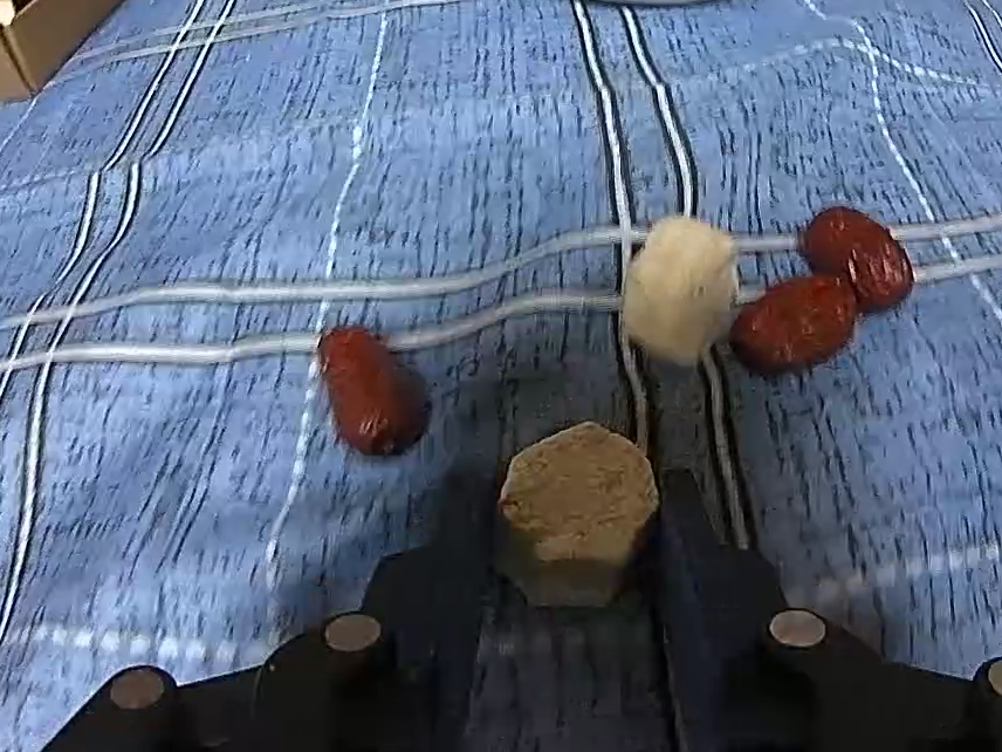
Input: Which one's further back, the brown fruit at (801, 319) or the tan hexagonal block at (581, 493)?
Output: brown fruit
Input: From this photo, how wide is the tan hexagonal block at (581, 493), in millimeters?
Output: 23
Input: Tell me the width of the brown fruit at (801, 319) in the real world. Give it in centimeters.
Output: 1.8
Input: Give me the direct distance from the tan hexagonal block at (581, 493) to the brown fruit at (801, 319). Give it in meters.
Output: 0.059
